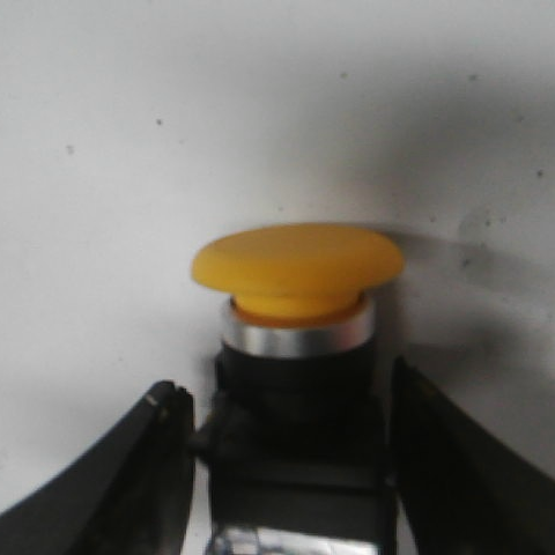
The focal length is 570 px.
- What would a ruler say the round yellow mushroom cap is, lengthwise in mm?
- about 41 mm
